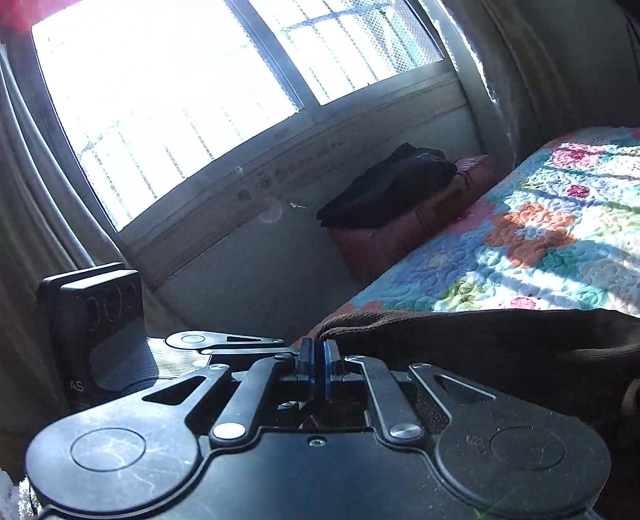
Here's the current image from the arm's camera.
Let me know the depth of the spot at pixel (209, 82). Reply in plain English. Measured from the camera, the spot at pixel (209, 82) is 29.1 inches away.
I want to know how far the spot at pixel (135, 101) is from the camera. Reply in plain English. Relative to the camera, the spot at pixel (135, 101) sits at a depth of 28.0 inches.
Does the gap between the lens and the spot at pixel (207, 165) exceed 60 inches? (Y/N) N
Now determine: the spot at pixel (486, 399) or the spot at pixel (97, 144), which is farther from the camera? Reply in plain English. Between the spot at pixel (486, 399) and the spot at pixel (97, 144), the one lying at greater depth is the spot at pixel (97, 144).
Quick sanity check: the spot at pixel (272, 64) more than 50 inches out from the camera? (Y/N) N
